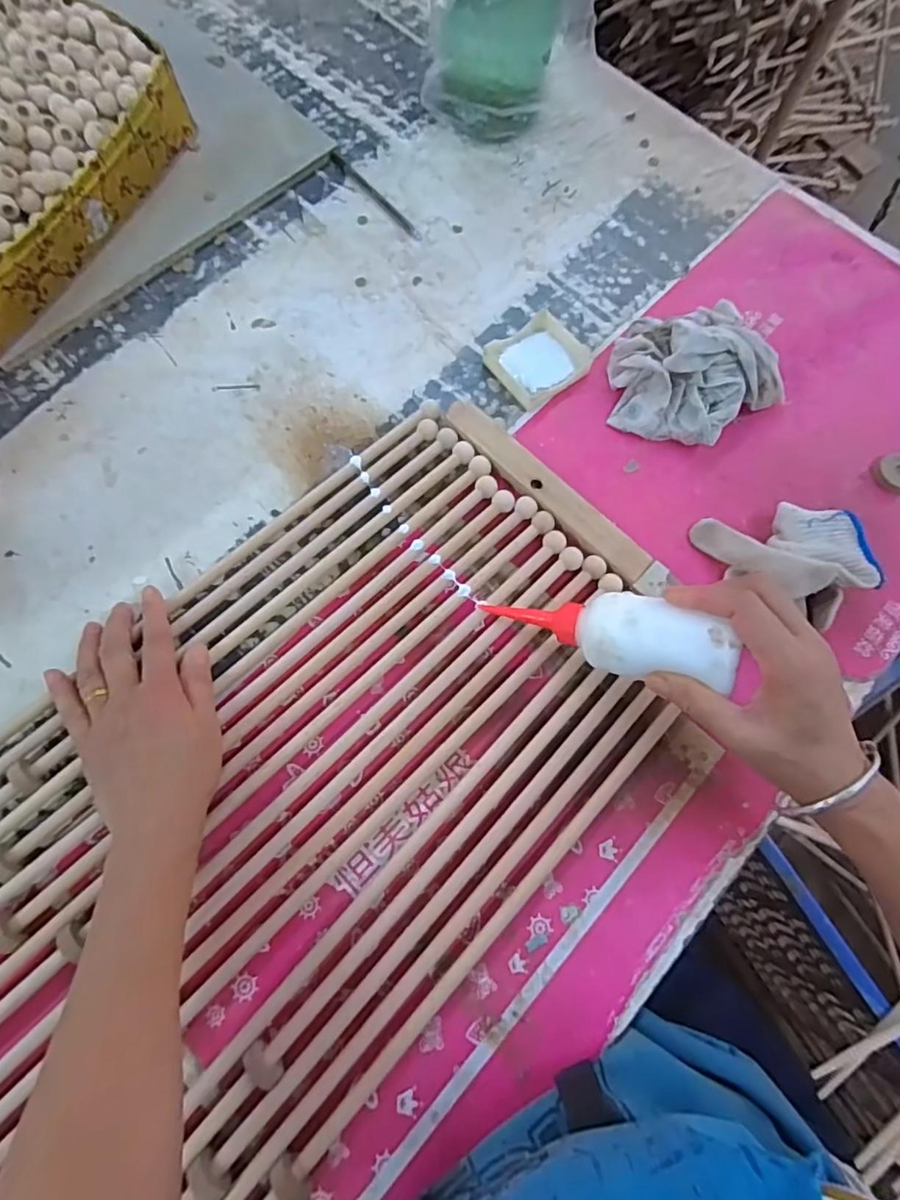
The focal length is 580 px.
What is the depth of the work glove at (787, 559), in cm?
46.1
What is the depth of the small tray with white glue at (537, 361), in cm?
53.2
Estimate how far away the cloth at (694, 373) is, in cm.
50.1
